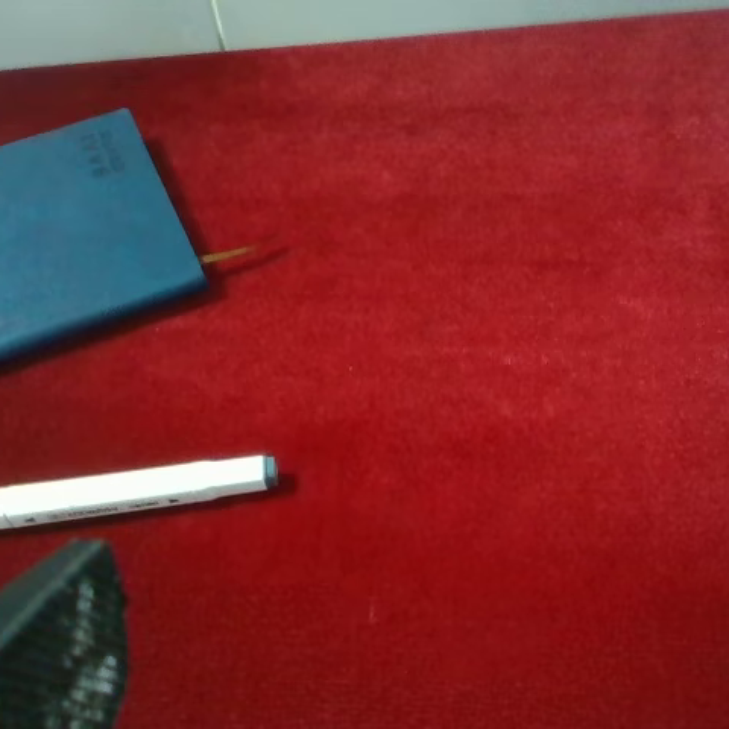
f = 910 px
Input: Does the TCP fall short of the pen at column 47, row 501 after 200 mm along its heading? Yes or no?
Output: yes
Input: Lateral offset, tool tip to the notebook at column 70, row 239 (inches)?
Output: left 8.0 in
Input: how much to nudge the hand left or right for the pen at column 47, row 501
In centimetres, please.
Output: left 17.3 cm
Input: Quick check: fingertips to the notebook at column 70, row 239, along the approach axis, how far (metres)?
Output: about 0.396 m
